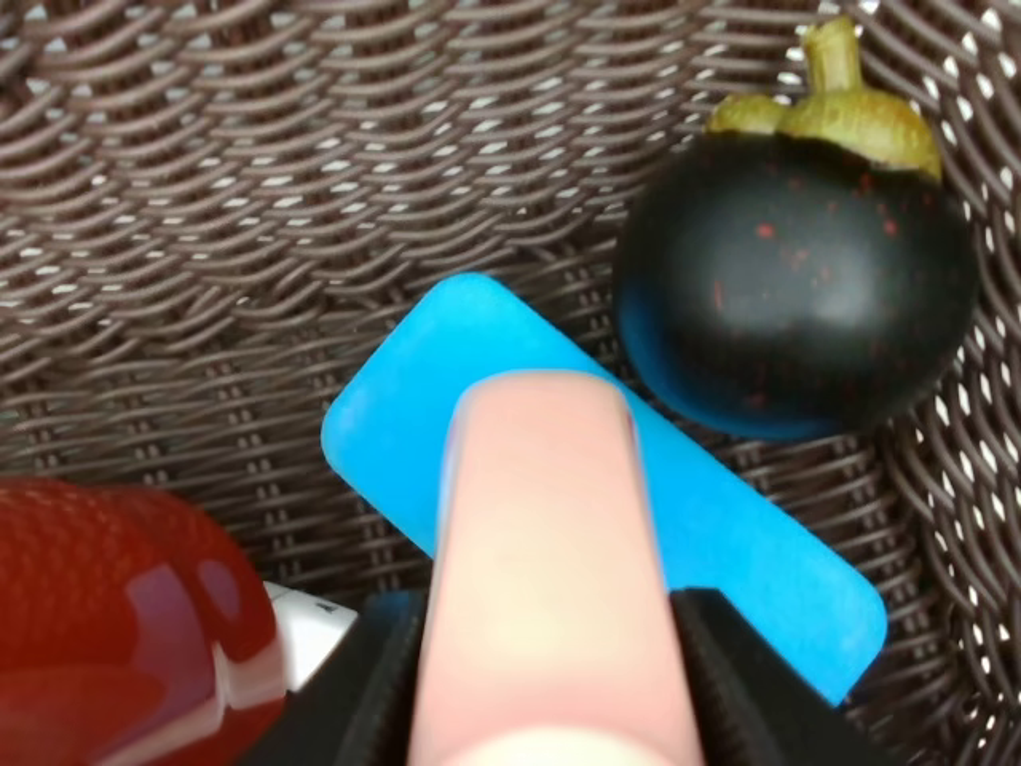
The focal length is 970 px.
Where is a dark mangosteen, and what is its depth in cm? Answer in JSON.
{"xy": [798, 288], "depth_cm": 15.4}
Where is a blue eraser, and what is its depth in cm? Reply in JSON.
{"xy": [399, 431], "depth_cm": 19.6}
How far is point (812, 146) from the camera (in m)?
0.159
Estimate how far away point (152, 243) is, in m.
0.199
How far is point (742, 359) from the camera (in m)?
0.161
